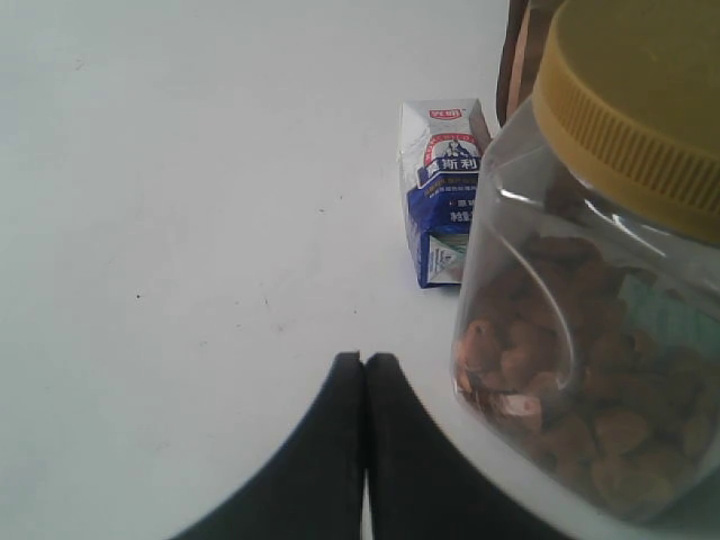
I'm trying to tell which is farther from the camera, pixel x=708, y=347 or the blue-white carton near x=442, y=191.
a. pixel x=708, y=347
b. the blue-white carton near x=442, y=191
b

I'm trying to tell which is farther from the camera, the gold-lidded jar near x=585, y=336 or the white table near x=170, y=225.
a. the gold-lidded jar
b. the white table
b

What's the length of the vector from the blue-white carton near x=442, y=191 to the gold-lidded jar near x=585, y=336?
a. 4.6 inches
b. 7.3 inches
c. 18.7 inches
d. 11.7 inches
a

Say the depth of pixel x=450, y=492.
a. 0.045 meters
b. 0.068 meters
b

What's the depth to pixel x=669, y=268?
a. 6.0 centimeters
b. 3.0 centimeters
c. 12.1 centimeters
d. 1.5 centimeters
c

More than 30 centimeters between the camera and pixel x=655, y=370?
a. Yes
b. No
b

